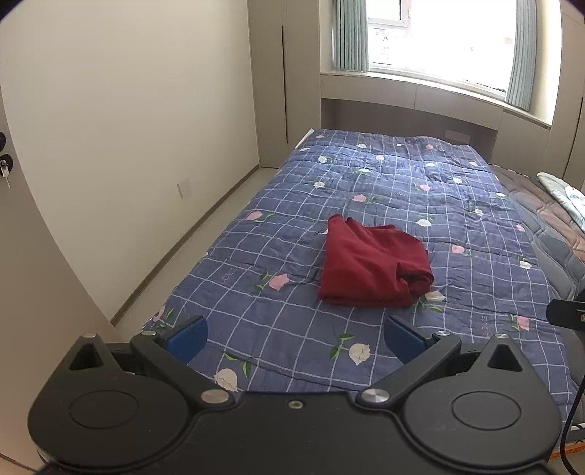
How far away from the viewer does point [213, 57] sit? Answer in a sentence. Seen from the camera, point [213, 57] lies at a depth of 136.0 centimeters.
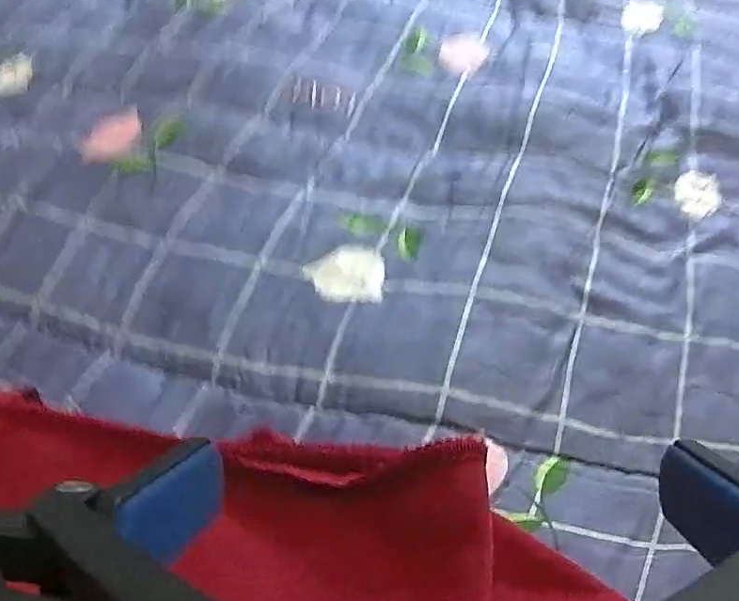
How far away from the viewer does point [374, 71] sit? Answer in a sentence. Seen from the camera, point [374, 71] lies at a depth of 56.3 centimeters.
